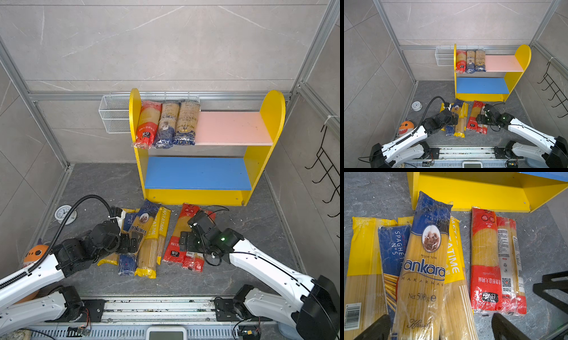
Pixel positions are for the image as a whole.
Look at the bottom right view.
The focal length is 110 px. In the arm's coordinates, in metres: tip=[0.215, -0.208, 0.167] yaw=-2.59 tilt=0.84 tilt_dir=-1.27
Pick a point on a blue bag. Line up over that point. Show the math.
Blue bag: at (392, 248)
Where the gripper would land: (427, 313)
Offset right in the picture ≈ -0.067 m
Offset up in the picture ≈ 0.103 m
Picture right, in the arm's axes = (cos(yaw), sin(yaw)) = (cos(-2.59), sin(-2.59)) = (-0.852, -0.524)
Picture up, in the arm's axes = (-sin(yaw), cos(yaw)) = (0.524, -0.852)
Move = offset right × picture right + offset up × picture up = -0.067 × (-0.852, -0.524) + 0.103 × (0.524, -0.852) = (0.111, -0.053) m
Goal = tip + move = (0.215, -0.208) + (0.111, -0.053) = (0.326, -0.261) m
Distance to move = √(0.111² + (-0.053)²) = 0.123 m
Lined up already (within 0.02 m)? 0.123 ≥ 0.02, so no
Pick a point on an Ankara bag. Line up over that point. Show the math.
Ankara bag: at (423, 273)
Where the gripper would land: (427, 313)
Offset right in the picture ≈ -0.010 m
Offset up in the picture ≈ 0.059 m
Picture right, in the arm's axes = (cos(yaw), sin(yaw)) = (cos(-2.59), sin(-2.59)) = (-0.852, -0.524)
Picture up, in the arm's axes = (-sin(yaw), cos(yaw)) = (0.524, -0.852)
Move = offset right × picture right + offset up × picture up = -0.010 × (-0.852, -0.524) + 0.059 × (0.524, -0.852) = (0.039, -0.045) m
Goal = tip + move = (0.215, -0.208) + (0.039, -0.045) = (0.254, -0.253) m
Distance to move = √(0.039² + (-0.045)²) = 0.060 m
Lined up already (within 0.02 m)? 0.060 ≥ 0.02, so no
